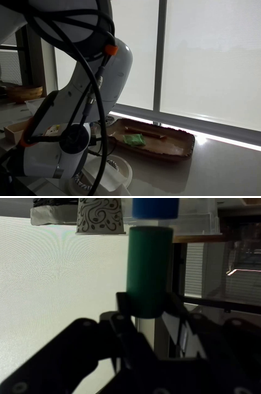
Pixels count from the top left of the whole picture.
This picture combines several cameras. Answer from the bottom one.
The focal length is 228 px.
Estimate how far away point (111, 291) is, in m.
1.075
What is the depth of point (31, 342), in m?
0.778
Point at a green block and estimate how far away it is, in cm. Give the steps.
Position in the image: (149, 269)
Edges: (145, 318), (151, 226)
Size in pixels = sqrt((151 - 145)^2 + (318 - 226)^2) = 92 px
Real size: about 6.0 cm
Depth = focal length * real size / size in pixels = 228 * 6.0 / 92 = 14.9 cm
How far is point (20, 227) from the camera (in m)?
0.688
